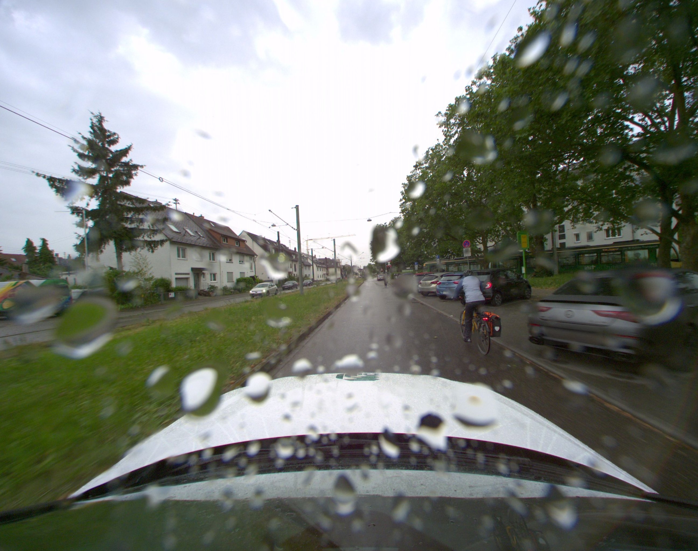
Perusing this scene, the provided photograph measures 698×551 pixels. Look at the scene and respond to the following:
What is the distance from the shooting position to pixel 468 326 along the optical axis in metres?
5.30

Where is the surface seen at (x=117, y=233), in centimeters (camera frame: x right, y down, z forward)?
(-1826, -309, 2018)

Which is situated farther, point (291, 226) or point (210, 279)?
point (210, 279)

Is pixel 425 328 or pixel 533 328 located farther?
pixel 425 328

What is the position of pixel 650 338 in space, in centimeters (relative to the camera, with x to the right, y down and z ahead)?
(396, 85, 349)

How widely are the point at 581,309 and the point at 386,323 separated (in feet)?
16.8

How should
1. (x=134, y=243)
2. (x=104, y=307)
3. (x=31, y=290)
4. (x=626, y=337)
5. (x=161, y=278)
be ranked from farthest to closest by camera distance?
(x=161, y=278) > (x=134, y=243) > (x=104, y=307) > (x=31, y=290) > (x=626, y=337)

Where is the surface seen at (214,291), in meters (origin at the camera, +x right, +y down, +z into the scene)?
(-18.07, 2.20, 33.75)

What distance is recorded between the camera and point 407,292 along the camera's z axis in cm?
2148

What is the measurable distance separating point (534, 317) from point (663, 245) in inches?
766

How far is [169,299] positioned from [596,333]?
108 ft

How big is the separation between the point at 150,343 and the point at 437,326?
711 centimetres

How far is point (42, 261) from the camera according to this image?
6424 cm

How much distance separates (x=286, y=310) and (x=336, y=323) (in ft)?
8.17

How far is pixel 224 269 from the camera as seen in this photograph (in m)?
38.4

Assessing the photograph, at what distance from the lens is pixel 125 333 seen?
8.14 metres

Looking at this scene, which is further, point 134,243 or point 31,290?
point 134,243

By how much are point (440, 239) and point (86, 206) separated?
36649mm

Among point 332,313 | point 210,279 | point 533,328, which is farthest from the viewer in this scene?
point 210,279

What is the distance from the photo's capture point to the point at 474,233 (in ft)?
119

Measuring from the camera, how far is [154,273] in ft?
92.1

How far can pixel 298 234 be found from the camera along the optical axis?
19904 millimetres

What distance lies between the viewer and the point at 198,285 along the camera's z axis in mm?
32802
